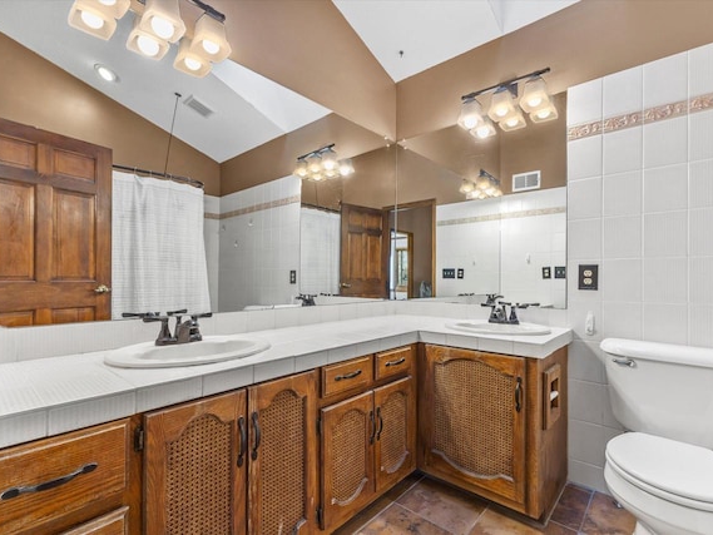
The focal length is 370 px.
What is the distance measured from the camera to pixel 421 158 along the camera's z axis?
279 centimetres

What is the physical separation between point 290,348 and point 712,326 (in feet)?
6.08

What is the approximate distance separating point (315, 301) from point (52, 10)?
1696mm

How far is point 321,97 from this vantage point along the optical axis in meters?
2.44

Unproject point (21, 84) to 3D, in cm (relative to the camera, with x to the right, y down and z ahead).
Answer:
(-113, -62, 128)

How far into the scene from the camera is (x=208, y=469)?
3.72 feet

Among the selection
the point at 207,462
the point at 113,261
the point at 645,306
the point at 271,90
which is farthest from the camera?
the point at 271,90

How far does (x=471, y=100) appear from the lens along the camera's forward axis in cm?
241

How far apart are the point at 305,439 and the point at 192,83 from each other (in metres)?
1.64

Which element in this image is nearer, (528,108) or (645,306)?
(645,306)

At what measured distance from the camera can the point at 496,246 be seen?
2388mm

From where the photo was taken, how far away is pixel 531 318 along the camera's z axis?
2.16 metres

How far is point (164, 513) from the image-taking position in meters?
1.04

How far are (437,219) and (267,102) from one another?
1.39 meters

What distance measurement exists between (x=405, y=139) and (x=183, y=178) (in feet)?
5.75

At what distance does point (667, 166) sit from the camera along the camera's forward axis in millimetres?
1735

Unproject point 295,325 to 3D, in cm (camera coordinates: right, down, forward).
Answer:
(-35, 33, 213)

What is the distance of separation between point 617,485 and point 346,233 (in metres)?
1.91

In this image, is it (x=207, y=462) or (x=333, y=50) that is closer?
(x=207, y=462)

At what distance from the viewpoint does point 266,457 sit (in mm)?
1282

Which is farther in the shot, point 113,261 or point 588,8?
point 588,8

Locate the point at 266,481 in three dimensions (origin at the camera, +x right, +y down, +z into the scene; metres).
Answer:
(-0.31, 0.74, 1.28)

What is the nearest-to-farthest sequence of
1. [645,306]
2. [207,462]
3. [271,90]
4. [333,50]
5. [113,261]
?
1. [207,462]
2. [113,261]
3. [645,306]
4. [271,90]
5. [333,50]
